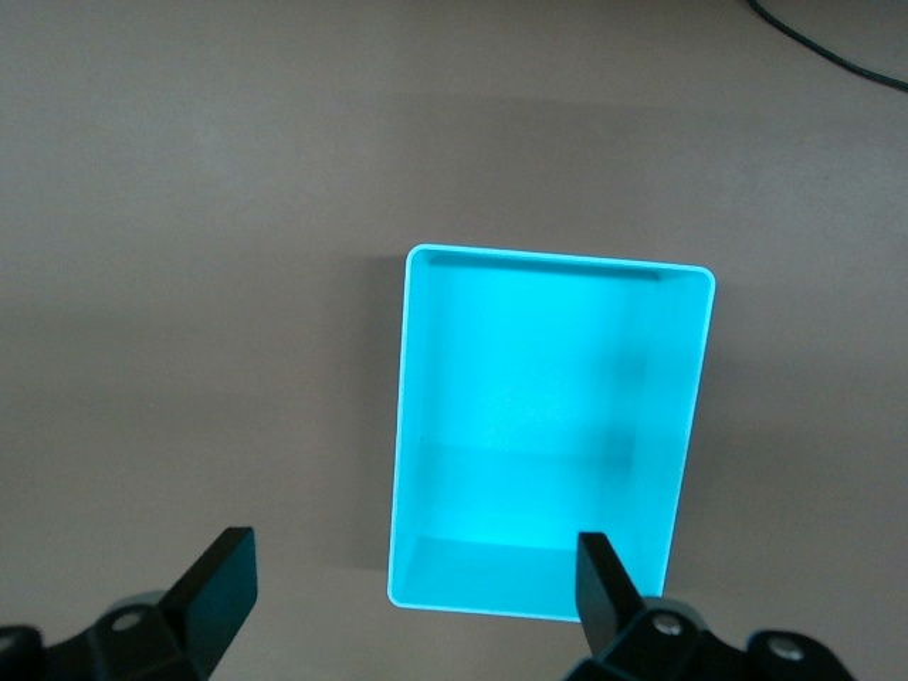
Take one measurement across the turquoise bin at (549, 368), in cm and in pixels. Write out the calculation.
True size ≈ 32.8 cm
Edge pixels: (533, 616), (562, 256)
Size in the image = √((562 - 533)² + (616 - 256)²) = 361 px
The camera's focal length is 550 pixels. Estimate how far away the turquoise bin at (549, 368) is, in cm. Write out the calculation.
Depth = focal length × true size / size in the image = 550 × 32.8 / 361 = 50.0 cm
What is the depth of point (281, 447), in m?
0.565
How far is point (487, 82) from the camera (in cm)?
49.1
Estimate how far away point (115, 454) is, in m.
0.573
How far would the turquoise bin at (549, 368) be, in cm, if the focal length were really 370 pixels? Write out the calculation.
Depth = focal length × true size / size in the image = 370 × 32.8 / 361 = 33.6 cm
